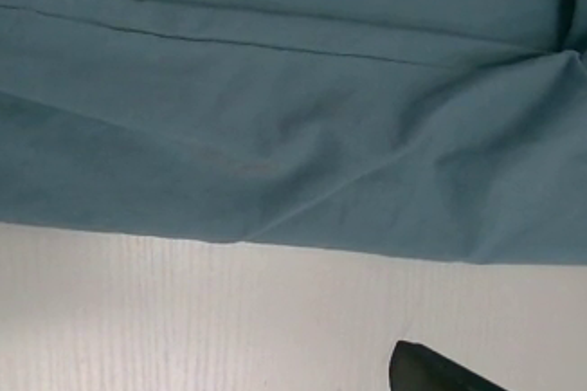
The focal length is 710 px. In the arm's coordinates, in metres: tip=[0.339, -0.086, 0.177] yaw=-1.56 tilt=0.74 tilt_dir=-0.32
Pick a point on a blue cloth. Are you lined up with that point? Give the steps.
Blue cloth: at (400, 44)
Going straight down, the gripper lands at: (81, 243)
Gap right in the picture ≈ 0.144 m
Gap up in the picture ≈ 0.086 m
Picture right, in the arm's axes = (cos(yaw), sin(yaw)) = (cos(-1.56), sin(-1.56)) = (0.011, -1.000)
Picture up, in the arm's axes = (-sin(yaw), cos(yaw)) = (1.000, 0.011)
Move = gap right × picture right + gap up × picture up = 0.144 × (0.011, -1.000) + 0.086 × (1.000, 0.011) = (0.088, -0.143) m
Goal = tip + move = (0.339, -0.086) + (0.088, -0.143) = (0.427, -0.229) m
Distance to move = √(0.088² + (-0.143)²) = 0.168 m
Lined up (within 0.02 m)? 0.168 ≥ 0.02, so no
